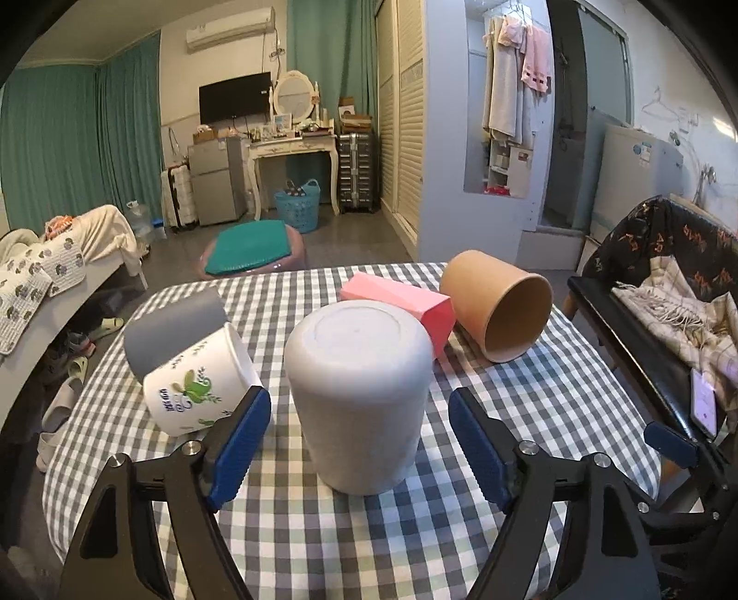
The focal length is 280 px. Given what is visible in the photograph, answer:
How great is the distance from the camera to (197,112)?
1.906 m

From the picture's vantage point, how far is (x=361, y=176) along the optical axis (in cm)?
214.0

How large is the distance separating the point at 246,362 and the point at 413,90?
5.424ft

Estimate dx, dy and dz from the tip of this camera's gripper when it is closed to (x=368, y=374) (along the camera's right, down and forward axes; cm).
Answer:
(0.4, -1.4, -2.8)

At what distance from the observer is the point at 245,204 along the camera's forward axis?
96.14 inches

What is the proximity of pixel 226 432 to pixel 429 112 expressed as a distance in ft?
4.340

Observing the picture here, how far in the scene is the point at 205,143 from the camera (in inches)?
72.79

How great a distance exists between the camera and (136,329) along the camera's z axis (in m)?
0.183

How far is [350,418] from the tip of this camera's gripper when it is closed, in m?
0.025

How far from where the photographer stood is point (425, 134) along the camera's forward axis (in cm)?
103.0

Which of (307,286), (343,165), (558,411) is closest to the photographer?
(558,411)

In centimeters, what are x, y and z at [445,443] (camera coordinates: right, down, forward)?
(6.0, 8.8, 17.7)

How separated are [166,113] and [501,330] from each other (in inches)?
132.94

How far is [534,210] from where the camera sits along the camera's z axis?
1263 millimetres

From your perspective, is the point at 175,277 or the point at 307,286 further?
the point at 175,277

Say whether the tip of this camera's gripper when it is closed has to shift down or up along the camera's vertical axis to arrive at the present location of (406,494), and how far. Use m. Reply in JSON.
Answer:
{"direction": "down", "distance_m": 0.074}

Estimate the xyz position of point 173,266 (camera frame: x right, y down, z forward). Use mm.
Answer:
(-1284, -352, 1657)

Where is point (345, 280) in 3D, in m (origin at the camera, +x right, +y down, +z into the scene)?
(-0.016, -0.046, 0.361)

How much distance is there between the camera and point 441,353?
25.1 centimetres

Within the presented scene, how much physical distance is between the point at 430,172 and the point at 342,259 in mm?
702

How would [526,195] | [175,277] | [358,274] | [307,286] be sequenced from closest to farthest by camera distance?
[358,274] < [307,286] < [526,195] < [175,277]

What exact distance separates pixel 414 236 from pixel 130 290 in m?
1.796

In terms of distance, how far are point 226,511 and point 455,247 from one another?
1439 millimetres

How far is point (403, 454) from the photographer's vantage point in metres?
0.131

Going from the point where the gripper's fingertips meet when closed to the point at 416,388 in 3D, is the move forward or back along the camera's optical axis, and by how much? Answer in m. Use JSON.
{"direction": "back", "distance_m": 0.021}

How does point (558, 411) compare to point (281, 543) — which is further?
point (558, 411)

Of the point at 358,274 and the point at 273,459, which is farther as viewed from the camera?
the point at 358,274
